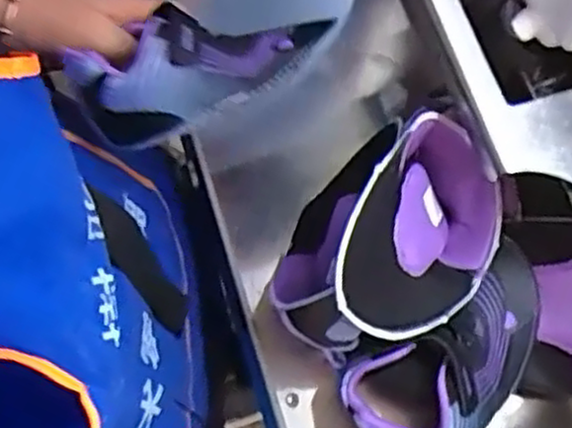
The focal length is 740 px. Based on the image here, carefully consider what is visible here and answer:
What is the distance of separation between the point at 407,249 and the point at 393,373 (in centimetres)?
9.4

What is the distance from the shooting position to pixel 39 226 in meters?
0.321

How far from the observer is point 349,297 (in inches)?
18.74

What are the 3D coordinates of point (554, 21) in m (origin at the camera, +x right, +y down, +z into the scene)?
(0.173, -0.124, 0.476)

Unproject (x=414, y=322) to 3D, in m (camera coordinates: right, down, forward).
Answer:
(0.088, 0.075, 0.507)

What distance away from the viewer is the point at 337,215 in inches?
22.91

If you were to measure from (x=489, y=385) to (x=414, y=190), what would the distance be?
0.486ft

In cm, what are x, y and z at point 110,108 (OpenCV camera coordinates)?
(-10.8, -6.5, 45.8)

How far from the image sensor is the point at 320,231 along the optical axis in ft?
1.963

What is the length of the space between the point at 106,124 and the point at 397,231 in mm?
207

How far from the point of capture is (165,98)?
44.6cm

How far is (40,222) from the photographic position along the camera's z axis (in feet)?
1.054

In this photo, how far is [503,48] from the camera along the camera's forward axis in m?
0.520

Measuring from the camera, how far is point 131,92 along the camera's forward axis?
17.60 inches

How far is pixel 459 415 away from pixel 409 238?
0.126 m

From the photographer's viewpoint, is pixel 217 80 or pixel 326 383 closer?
pixel 217 80

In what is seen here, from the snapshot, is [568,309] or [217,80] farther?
[568,309]

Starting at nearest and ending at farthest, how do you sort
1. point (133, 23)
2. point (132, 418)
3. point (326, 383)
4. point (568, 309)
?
1. point (132, 418)
2. point (133, 23)
3. point (568, 309)
4. point (326, 383)

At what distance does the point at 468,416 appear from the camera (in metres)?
0.507

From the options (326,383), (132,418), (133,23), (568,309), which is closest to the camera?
(132,418)

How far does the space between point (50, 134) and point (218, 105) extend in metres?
0.133

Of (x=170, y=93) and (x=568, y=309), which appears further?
(x=568, y=309)

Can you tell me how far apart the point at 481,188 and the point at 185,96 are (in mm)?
253
